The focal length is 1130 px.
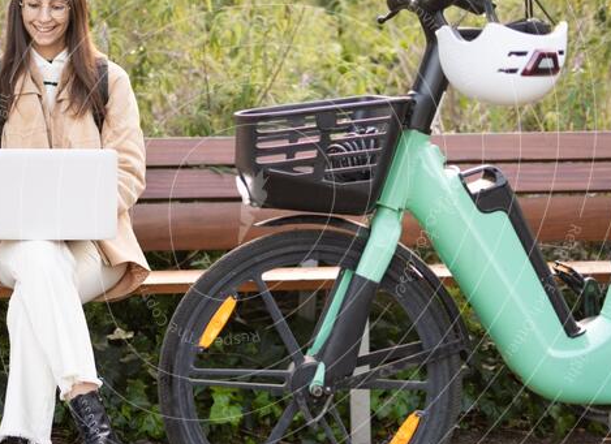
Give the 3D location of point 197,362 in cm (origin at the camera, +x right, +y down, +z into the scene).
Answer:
(-33, 42, 339)

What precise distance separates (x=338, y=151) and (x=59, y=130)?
786 millimetres

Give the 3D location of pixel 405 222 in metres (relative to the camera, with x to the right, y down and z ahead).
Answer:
(0.31, 0.00, 3.53)

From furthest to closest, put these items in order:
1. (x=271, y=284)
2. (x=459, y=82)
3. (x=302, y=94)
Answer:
(x=302, y=94)
(x=271, y=284)
(x=459, y=82)

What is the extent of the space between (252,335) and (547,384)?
112 cm

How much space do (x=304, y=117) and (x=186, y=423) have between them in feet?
2.44

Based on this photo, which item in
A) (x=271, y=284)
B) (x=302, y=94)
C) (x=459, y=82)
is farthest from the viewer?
(x=302, y=94)

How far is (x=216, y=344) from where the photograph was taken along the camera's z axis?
3440 millimetres

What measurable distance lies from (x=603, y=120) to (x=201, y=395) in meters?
1.98

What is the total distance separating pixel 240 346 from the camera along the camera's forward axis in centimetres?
343

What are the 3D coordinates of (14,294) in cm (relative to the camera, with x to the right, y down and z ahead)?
(-68, 17, 261)

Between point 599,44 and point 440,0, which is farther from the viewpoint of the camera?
point 599,44

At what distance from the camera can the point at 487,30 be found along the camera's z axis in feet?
8.10

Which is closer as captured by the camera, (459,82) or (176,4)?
(459,82)

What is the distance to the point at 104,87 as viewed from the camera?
9.43 feet

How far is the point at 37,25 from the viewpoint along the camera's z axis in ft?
9.40

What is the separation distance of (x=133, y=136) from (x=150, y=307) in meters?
0.86

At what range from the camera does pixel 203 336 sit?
2571mm

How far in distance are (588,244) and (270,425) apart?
1.36 m

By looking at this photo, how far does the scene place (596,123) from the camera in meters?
4.11

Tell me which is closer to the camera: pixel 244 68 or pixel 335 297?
pixel 335 297

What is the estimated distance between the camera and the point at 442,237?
2619 mm

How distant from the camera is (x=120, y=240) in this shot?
282cm
